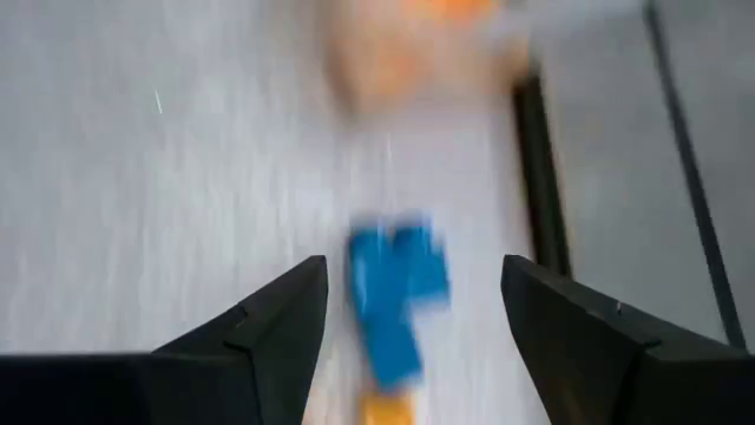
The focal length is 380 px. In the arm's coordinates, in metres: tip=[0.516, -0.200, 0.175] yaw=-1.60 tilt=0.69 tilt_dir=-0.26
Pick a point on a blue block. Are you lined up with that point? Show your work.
Blue block: at (395, 295)
Where the gripper would land if lowered straight down: (345, 311)
Error right in the picture ≈ 0.028 m
Error up in the picture ≈ 0.008 m
Picture right, in the arm's axes = (cos(yaw), sin(yaw)) = (cos(-1.60), sin(-1.60)) = (-0.029, -1.000)
Picture up, in the arm's axes = (-sin(yaw), cos(yaw)) = (1.000, -0.029)
Move = error right × picture right + error up × picture up = 0.028 × (-0.029, -1.000) + 0.008 × (1.000, -0.029) = (0.007, -0.028) m
New position = tip + move = (0.516, -0.200) + (0.007, -0.028) = (0.523, -0.228) m
Length of the move = √(0.007² + (-0.028)²) = 0.029 m
Lined up (within 0.02 m)? 0.029 ≥ 0.02, so no
